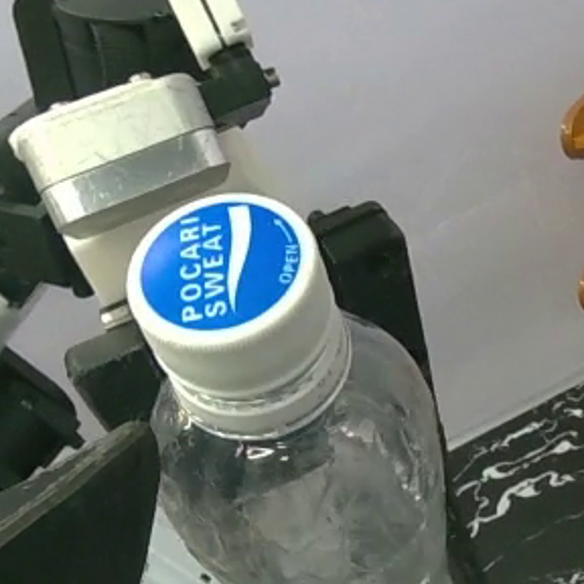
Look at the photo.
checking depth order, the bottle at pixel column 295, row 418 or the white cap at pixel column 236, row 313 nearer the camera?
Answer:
the white cap
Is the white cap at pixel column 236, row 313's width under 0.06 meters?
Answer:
yes
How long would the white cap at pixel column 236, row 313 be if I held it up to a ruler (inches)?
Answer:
~1.6 inches
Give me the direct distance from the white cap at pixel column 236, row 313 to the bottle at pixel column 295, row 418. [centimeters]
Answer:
~2.9 centimeters
